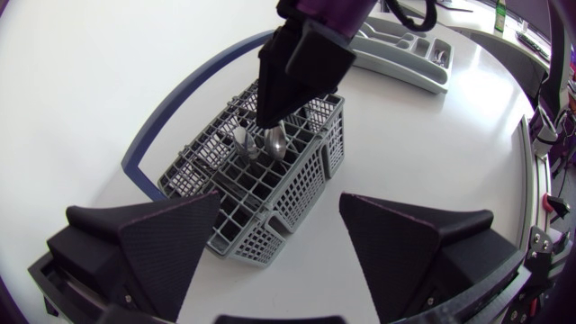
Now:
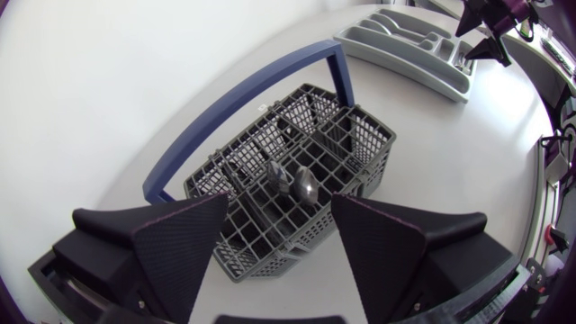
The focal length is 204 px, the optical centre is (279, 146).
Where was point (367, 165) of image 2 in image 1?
moved
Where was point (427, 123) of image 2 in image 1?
[409, 115]
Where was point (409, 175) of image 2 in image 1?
[399, 163]
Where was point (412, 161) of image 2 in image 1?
[400, 150]
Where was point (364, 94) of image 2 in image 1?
[345, 93]
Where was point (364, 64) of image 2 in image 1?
hidden
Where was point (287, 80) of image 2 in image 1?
hidden
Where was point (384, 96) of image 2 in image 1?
[366, 94]
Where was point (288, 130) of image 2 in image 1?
moved
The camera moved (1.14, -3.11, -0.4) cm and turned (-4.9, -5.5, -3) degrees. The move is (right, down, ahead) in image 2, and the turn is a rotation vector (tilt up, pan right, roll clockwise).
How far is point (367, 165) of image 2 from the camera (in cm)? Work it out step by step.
Match in image 1: it moved, so can't triangulate
Estimated depth ≈ 18.5 cm
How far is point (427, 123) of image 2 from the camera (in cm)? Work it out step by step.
Match in image 1: (409, 115)
Lens distortion: too large to triangulate
Estimated depth ≈ 30.2 cm
